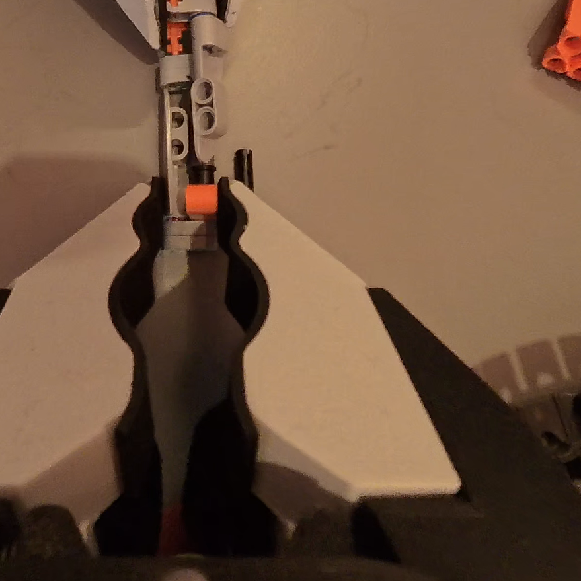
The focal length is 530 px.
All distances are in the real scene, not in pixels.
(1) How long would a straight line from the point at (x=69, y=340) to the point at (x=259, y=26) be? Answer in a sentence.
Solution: The real-world distance between the point at (x=69, y=340) and the point at (x=259, y=26) is approximately 12.7 cm.
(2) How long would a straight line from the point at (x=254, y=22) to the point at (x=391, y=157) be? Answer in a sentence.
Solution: The real-world distance between the point at (x=254, y=22) and the point at (x=391, y=157) is approximately 6.1 cm.
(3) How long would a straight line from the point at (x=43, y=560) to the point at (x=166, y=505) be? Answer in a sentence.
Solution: The real-world distance between the point at (x=43, y=560) and the point at (x=166, y=505) is approximately 10.0 cm.
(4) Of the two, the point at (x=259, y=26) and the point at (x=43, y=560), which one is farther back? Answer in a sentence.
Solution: Between the point at (x=43, y=560) and the point at (x=259, y=26), the one that lies farther from the camera is the point at (x=259, y=26).
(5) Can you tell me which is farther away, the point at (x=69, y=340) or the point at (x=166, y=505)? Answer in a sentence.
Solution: When the point at (x=69, y=340) and the point at (x=166, y=505) are compared by camera distance, the farther is the point at (x=166, y=505).
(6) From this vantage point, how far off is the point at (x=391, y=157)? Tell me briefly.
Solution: The depth of the point at (x=391, y=157) is 17.1 cm.
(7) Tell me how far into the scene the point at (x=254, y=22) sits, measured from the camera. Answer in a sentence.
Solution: The point at (x=254, y=22) lies at roughly 16.2 cm from the camera.
